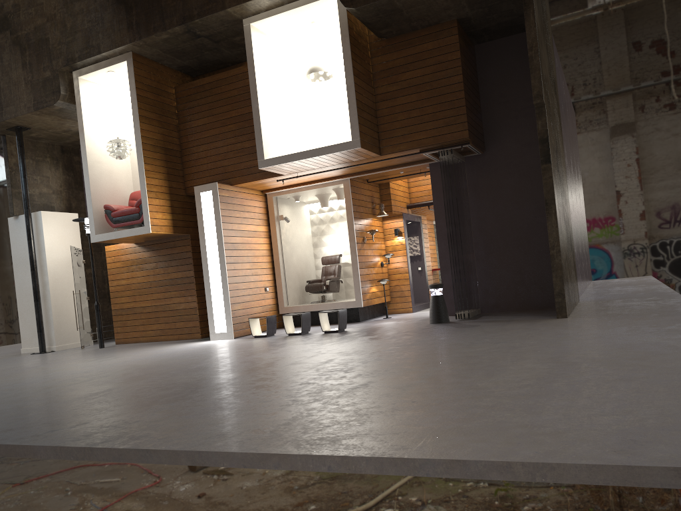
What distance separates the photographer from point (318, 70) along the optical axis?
1049 cm

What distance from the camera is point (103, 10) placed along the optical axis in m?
11.3

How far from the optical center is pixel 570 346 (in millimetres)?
5960

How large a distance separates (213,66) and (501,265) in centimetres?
734

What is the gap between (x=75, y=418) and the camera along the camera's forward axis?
4.90m

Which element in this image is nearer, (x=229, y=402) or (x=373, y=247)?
(x=229, y=402)

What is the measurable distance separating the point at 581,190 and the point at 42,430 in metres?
18.1

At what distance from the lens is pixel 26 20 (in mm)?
12180

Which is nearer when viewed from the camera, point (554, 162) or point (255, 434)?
point (255, 434)

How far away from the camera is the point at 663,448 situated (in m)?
2.66

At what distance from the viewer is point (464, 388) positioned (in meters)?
4.45

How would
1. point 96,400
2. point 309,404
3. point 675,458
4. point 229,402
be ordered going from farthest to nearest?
point 96,400
point 229,402
point 309,404
point 675,458

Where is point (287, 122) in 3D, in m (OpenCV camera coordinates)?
(-1.02, -3.14, 11.41)

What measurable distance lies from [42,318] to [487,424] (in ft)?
40.9

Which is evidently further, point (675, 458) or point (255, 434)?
point (255, 434)

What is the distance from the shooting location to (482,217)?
36.9ft

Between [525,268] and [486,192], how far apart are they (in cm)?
161

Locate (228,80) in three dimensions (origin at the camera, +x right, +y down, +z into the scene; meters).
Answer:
(-2.25, -4.10, 11.85)

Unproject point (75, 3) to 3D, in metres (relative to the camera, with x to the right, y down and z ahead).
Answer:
(-5.21, -5.53, 11.58)

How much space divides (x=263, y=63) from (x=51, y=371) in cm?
641

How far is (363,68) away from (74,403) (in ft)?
23.9

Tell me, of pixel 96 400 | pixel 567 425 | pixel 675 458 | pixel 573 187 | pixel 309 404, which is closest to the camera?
pixel 675 458

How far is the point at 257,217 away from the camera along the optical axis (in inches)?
501
